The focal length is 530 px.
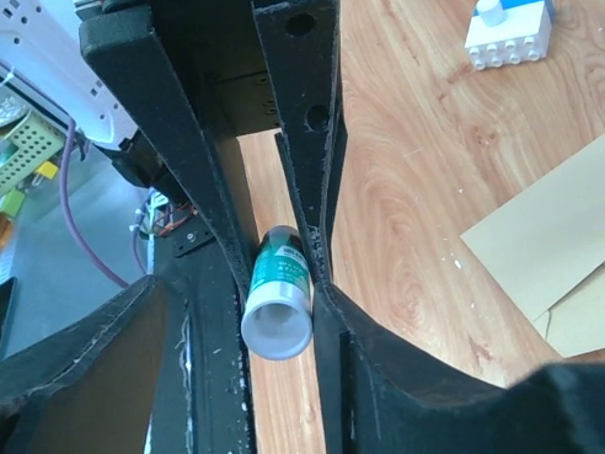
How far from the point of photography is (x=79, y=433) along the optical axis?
0.255ft

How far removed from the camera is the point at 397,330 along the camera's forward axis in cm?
43.9

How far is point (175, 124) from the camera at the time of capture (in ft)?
0.509

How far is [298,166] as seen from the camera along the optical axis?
0.556ft

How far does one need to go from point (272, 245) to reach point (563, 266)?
287mm

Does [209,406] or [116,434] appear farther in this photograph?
[209,406]

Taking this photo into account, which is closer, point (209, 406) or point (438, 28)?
point (209, 406)

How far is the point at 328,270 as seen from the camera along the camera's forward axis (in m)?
0.189

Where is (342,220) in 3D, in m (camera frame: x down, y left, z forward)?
(-0.006, -0.038, 0.528)

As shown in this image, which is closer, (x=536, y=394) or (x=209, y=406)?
(x=536, y=394)

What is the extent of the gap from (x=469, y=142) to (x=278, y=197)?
0.689ft

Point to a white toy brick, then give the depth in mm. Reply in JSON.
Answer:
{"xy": [507, 28], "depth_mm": 491}

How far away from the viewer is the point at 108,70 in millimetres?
136

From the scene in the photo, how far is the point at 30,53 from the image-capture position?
1.446ft

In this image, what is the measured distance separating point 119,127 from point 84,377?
502 mm

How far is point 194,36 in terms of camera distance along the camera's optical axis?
5.94 inches

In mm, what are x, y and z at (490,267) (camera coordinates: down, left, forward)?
(32, -145, 423)

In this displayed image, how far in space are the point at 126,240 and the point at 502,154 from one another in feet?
1.613
